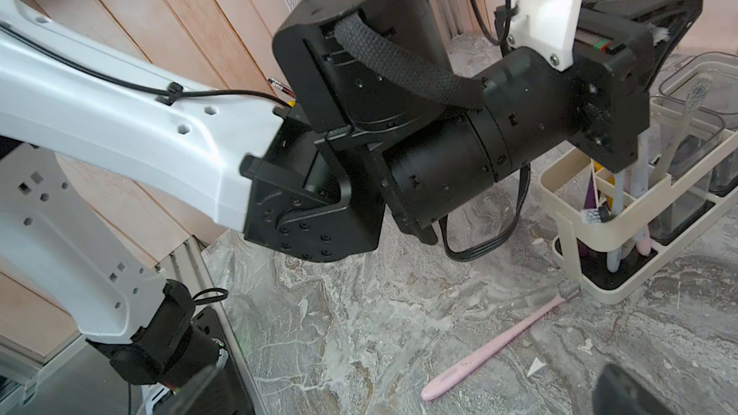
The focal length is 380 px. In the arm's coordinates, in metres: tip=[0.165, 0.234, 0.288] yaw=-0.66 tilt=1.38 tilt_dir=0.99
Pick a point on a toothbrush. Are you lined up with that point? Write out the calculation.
Toothbrush: at (491, 346)
Going straight down, the gripper lands: below the image
Gap right in the image ~ -0.028 m
Gap up in the image ~ 0.153 m
Image right, in the arm's axes = (cos(yaw), sin(yaw)) = (cos(-0.66), sin(-0.66)) = (0.790, -0.613)
Image up, in the arm's axes = (-sin(yaw), cos(yaw)) = (0.613, 0.790)
Move = gap right * image right + gap up * image up = -0.028 * (0.790, -0.613) + 0.153 * (0.613, 0.790) = (0.072, 0.138) m
Goal = tip + move = (0.165, 0.234) + (0.072, 0.138) = (0.237, 0.372) m
Distance to move = sqrt(0.072**2 + 0.138**2) = 0.156 m
Lined up (within 0.02 m)? 0.156 >= 0.02, so no
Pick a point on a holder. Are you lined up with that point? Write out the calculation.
Holder: at (633, 203)
Going straight down, the gripper lands: below the image
Gap right in the image ~ 0.119 m
Gap up in the image ~ 0.179 m
Image right, in the arm's axes = (cos(yaw), sin(yaw)) = (cos(-0.66), sin(-0.66)) = (0.790, -0.613)
Image up, in the arm's axes = (-sin(yaw), cos(yaw)) = (0.613, 0.790)
Move = gap right * image right + gap up * image up = 0.119 * (0.790, -0.613) + 0.179 * (0.613, 0.790) = (0.204, 0.068) m
Goal = tip + move = (0.165, 0.234) + (0.204, 0.068) = (0.369, 0.302) m
Distance to move = sqrt(0.204**2 + 0.068**2) = 0.215 m
Lined up (within 0.02 m)? 0.215 >= 0.02, so no
